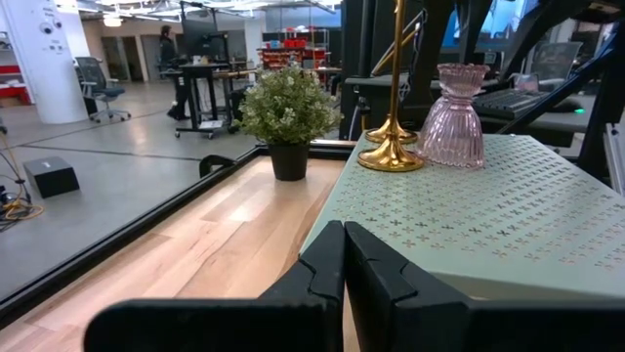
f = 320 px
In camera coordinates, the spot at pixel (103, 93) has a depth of four hundred three centimetres.
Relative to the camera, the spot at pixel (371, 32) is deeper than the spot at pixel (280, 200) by fifty-eight centimetres.
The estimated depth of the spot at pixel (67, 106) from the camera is three hundred eighty-nine centimetres.
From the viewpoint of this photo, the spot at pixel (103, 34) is four hundred forty-nine centimetres away.
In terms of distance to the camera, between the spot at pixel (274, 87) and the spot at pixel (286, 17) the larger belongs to the spot at pixel (286, 17).
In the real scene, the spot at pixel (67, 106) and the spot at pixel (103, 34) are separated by one hundred thirty-one centimetres, point to point.
